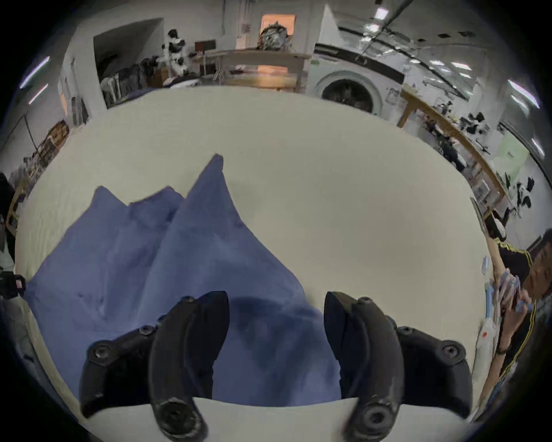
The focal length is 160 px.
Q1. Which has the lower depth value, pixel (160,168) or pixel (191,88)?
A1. Pixel (160,168)

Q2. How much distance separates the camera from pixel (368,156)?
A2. 0.28 m

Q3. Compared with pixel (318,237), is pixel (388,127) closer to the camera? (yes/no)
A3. No

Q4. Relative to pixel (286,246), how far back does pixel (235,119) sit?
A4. 0.14 m

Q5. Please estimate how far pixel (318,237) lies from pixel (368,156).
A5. 0.23 m

